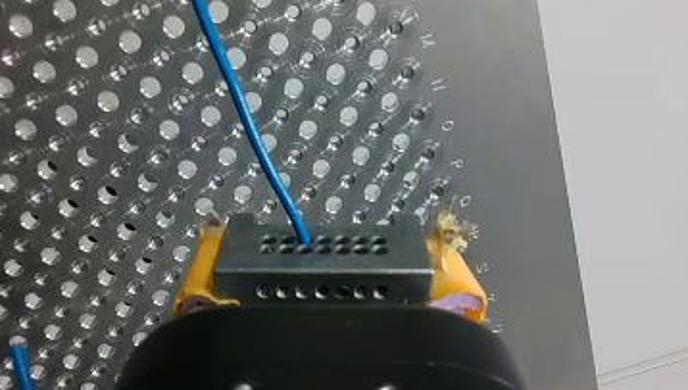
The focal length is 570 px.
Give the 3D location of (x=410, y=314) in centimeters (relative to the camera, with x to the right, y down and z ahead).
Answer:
(1.0, 1.8, 8.5)

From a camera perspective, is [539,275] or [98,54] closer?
[98,54]

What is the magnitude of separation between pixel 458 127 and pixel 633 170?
0.891 metres

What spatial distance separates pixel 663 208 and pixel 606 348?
304mm

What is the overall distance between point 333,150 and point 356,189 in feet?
0.075

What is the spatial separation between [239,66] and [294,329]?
194 mm

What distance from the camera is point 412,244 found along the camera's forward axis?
0.399ft

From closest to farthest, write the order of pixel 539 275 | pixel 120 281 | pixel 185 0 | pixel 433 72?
pixel 185 0 < pixel 433 72 < pixel 120 281 < pixel 539 275

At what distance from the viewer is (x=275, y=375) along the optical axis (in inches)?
2.92

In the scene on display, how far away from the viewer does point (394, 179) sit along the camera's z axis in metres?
0.282

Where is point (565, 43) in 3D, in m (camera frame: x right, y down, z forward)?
(0.355, -0.242, 0.949)

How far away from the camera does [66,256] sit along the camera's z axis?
0.280 m

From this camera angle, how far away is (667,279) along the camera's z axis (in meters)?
1.136

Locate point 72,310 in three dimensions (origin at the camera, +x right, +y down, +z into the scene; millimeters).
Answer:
(-141, 60, 292)

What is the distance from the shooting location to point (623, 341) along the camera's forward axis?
3.842ft

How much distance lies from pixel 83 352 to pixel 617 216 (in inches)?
39.38

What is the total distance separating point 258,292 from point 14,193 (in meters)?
0.205

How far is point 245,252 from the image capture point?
4.71 inches

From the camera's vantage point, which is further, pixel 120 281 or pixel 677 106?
pixel 677 106

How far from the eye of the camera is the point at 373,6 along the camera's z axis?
0.252 metres

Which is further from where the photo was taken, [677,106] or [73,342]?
[677,106]

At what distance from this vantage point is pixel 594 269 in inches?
43.45

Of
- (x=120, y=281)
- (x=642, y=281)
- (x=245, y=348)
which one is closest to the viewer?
(x=245, y=348)
